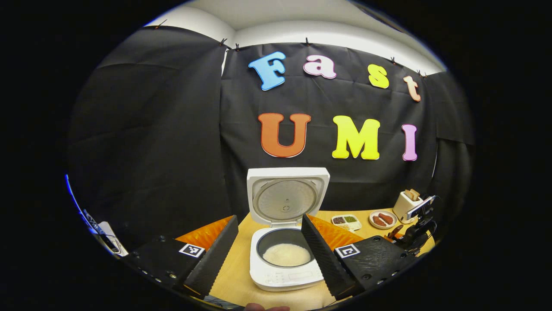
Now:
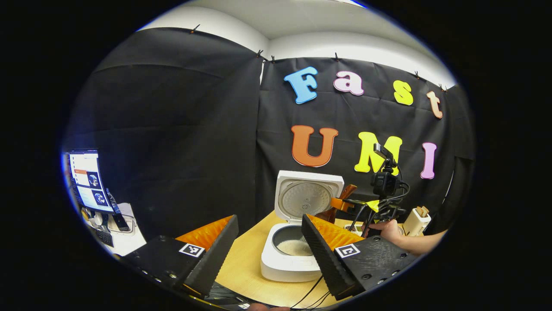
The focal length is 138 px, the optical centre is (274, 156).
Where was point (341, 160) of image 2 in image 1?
[316, 146]
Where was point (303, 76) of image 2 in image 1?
[270, 61]
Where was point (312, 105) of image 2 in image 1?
[281, 91]
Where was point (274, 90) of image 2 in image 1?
[238, 78]
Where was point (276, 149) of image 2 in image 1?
[243, 142]
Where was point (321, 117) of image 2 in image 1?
[291, 103]
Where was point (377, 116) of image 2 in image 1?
[351, 99]
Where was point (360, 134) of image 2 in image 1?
[335, 119]
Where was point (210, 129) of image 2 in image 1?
[168, 127]
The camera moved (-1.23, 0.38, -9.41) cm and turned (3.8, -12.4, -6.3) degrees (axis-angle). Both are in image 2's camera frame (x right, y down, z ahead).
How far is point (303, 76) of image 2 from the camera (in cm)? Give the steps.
Match in image 1: (270, 61)
Lens distortion: too large to triangulate
Estimated depth ~ 87.3 cm
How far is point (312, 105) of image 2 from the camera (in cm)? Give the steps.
Match in image 1: (281, 91)
Lens distortion: too large to triangulate
Estimated depth ~ 85.2 cm
